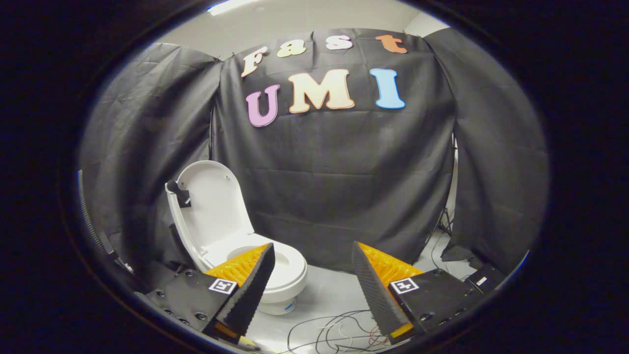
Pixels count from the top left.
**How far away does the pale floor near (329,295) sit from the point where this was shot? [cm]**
61.0

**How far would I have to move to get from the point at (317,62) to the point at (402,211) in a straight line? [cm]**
107.7

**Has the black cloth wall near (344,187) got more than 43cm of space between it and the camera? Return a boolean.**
true

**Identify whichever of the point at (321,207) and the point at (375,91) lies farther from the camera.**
point at (321,207)

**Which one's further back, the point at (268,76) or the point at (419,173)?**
point at (268,76)

